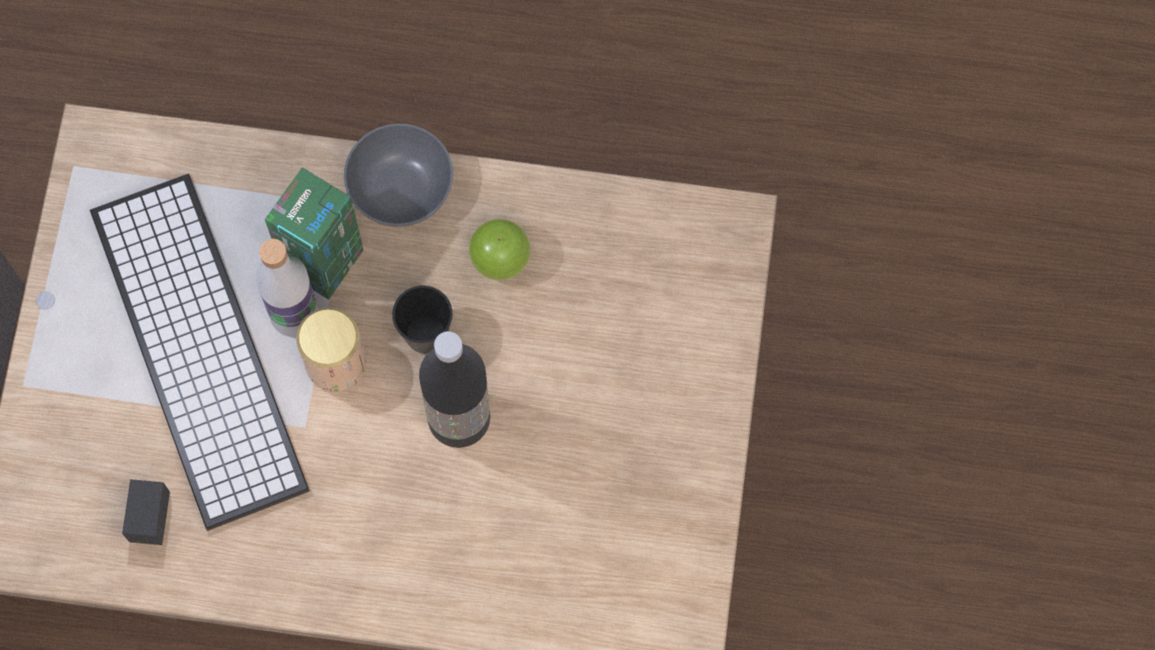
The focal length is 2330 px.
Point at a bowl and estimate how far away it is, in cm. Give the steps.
Location: (398, 175)
Opposite edges: (344, 175), (452, 175)
Apparent span = 452 − 344 = 108 px
True span ≈ 13.3 cm
Distance from the camera = focal length × true span ÷ apparent span = 2330 × 13.3 ÷ 108 = 286.9 cm
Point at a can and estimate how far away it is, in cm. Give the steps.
Location: (331, 349)
Opposite edges: (301, 358), (361, 341)
Apparent span = √((361 − 301)² + (358 − 341)²) = 62 px
True span ≈ 7.2 cm
Distance from the camera = focal length × true span ÷ apparent span = 2330 × 7.2 ÷ 62 = 270.6 cm
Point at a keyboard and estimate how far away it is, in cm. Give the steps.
Location: (199, 352)
Opposite edges: (137, 192), (258, 510)
Apparent span = √((258 − 137)² + (510 − 192)²) = 340 px
True span ≈ 43.2 cm
Distance from the camera = focal length × true span ÷ apparent span = 2330 × 43.2 ÷ 340 = 296.0 cm
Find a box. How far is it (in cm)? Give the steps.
Location: (146, 512)
Opposite edges: (141, 543), (150, 481)
Apparent span = √((150 − 141)² + (543 − 481)²) = 63 px
True span ≈ 7.3 cm
Distance from the camera = focal length × true span ÷ apparent span = 2330 × 7.3 ÷ 63 = 270.0 cm
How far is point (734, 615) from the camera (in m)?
3.603
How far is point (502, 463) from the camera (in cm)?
279.3
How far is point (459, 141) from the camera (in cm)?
383.5
